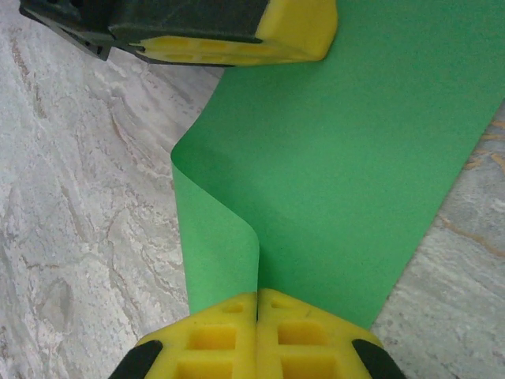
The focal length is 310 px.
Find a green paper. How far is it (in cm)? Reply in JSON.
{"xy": [332, 158], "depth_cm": 10.4}
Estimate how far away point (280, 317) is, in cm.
7.3
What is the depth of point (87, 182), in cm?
17.8
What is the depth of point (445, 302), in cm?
8.4
